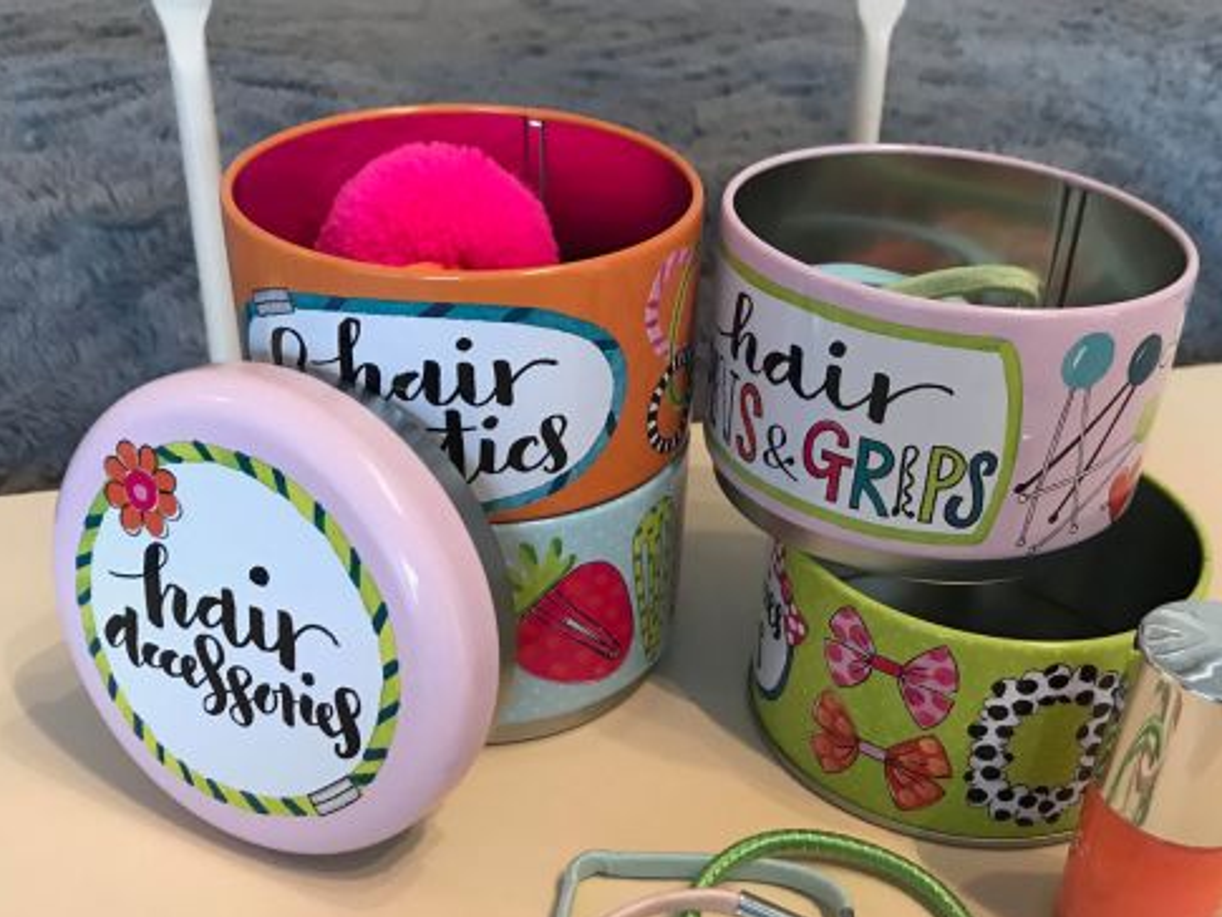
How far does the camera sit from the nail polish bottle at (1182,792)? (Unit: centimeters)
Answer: Approx. 30.4 cm.
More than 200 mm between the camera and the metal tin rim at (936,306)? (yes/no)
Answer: Yes.
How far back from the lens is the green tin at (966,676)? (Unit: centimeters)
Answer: Approx. 33.9 cm.
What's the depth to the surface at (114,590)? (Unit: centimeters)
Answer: Approx. 33.9 cm.
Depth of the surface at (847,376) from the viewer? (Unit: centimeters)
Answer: Approx. 33.5 cm.
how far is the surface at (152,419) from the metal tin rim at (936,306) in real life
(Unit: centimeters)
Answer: Approx. 13.7 cm.
